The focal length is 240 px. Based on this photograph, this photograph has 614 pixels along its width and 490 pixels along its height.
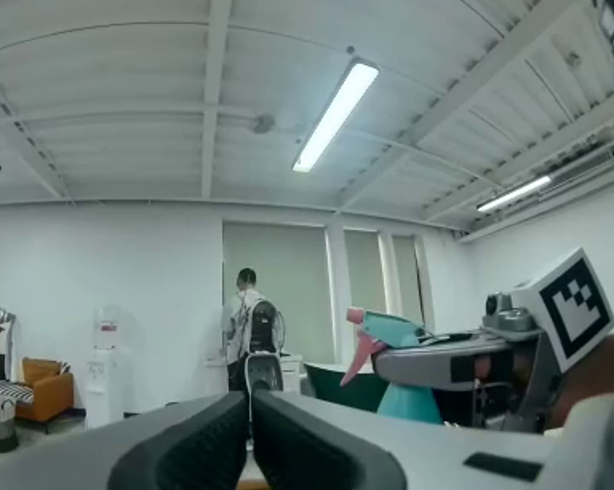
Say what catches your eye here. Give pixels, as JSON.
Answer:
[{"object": "spray bottle", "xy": [410, 404]}]

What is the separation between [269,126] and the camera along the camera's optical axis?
1643 millimetres

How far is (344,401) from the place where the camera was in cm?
233.1

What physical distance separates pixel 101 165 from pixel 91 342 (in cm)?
203.5

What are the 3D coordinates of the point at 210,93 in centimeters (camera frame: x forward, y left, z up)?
(142.1, 59.9, 105.9)

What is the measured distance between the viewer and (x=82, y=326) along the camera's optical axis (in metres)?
1.817

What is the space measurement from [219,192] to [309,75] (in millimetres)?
1710

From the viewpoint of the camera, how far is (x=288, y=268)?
320.5 cm

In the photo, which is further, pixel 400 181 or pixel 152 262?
pixel 400 181

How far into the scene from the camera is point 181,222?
2.690 metres

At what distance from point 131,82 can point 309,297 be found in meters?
3.011

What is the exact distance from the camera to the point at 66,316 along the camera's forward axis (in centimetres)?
175.2

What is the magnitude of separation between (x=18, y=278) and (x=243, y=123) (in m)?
3.211

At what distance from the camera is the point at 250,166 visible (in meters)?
2.610

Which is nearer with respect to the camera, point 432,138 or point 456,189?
point 432,138

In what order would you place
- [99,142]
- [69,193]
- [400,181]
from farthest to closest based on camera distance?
[400,181] → [69,193] → [99,142]

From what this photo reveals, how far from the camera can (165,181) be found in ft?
8.344

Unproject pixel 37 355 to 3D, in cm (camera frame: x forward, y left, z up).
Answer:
(144.6, 294.7, -123.3)
